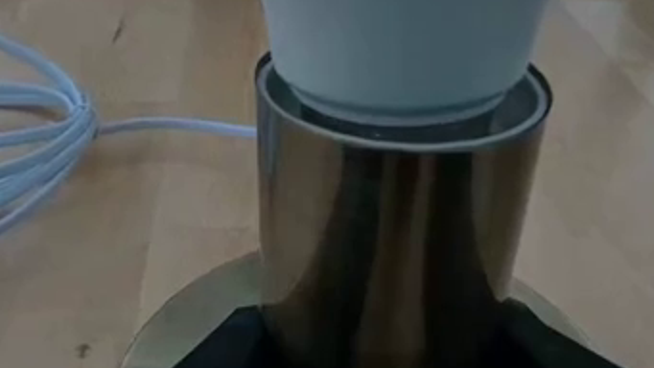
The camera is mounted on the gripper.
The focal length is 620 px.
- Would you say pixel (154, 275) or the metallic barrel seen at (399, 259) is farther from the camera?
- Pixel (154, 275) is farther.
- Would you say pixel (612, 250) or pixel (279, 152) is farther from the camera?
- Pixel (612, 250) is farther.
- Would you say pixel (160, 204) or pixel (359, 37) is farther from the camera?
- Pixel (160, 204) is farther.
- i need the depth for pixel (482, 140)
Round it.
- About 7 cm from the camera.
- How far does the camera sit from pixel (344, 58)? Round it.
- Approximately 7 cm.
- How far is it from pixel (344, 58) over to pixel (154, 275)? Round it.
- They're about 18 cm apart.
